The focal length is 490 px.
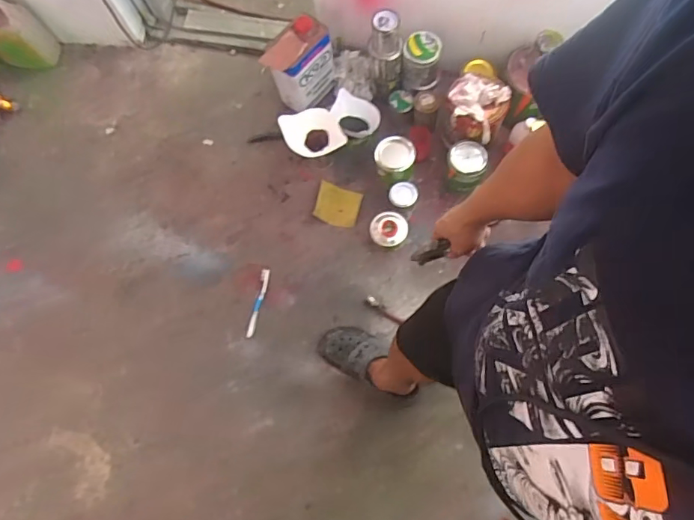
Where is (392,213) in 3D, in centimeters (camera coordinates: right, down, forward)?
(13.1, -13.2, 135.6)

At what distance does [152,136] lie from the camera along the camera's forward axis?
61.26 inches

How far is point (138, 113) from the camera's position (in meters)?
1.587

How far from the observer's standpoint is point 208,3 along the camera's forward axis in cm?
169.9

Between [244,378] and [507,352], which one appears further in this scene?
[244,378]

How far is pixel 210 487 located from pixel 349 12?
1.361 meters

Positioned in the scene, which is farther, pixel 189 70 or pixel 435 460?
pixel 189 70

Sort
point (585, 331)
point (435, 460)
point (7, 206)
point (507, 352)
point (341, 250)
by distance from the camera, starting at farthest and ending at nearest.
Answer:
point (7, 206), point (341, 250), point (435, 460), point (507, 352), point (585, 331)

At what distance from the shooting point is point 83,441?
134.3 centimetres

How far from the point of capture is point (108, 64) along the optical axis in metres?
1.650

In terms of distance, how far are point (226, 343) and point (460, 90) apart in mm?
918

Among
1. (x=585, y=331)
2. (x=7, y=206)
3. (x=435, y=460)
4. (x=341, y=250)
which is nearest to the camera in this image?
(x=585, y=331)

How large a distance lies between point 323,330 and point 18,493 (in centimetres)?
84.2

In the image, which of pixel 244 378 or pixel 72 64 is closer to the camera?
pixel 244 378

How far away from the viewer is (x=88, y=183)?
1.449m

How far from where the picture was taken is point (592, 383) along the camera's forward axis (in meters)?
0.258

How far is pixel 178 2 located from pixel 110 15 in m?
0.291

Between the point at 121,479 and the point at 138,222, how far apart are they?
2.254 ft

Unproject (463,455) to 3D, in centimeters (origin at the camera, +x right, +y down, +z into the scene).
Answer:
(28.8, 47.2, 120.1)

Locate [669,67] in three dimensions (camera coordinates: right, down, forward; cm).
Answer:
(14.3, -8.5, 20.2)

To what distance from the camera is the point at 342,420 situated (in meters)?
1.270

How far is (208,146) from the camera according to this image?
5.032 ft

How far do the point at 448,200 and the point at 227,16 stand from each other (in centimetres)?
97.2
